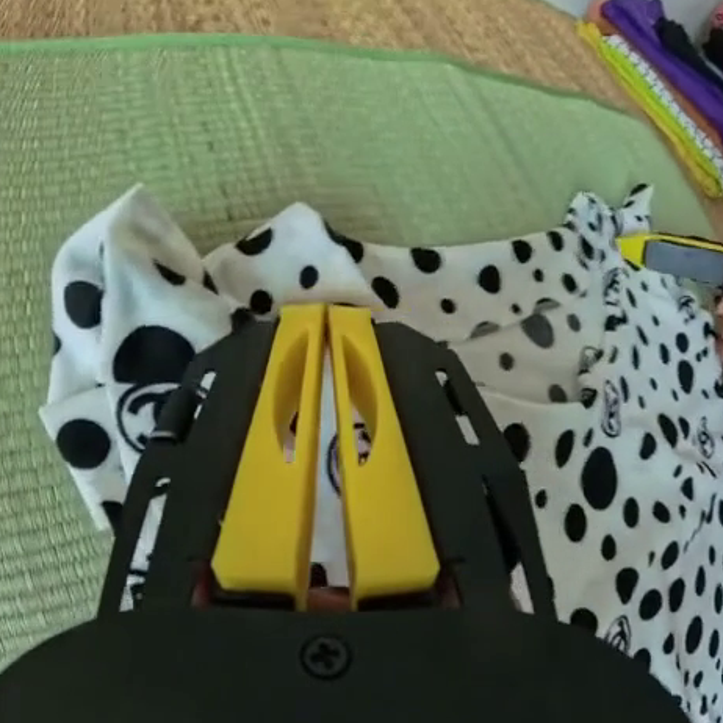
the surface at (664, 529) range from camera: 258 millimeters
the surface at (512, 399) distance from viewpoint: 223 millimeters
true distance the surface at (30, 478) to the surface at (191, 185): 147 millimeters
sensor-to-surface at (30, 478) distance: 132 millimeters
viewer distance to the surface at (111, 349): 127 millimeters
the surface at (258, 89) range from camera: 225 millimeters
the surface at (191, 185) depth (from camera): 190 millimeters
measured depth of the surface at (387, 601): 65 millimeters
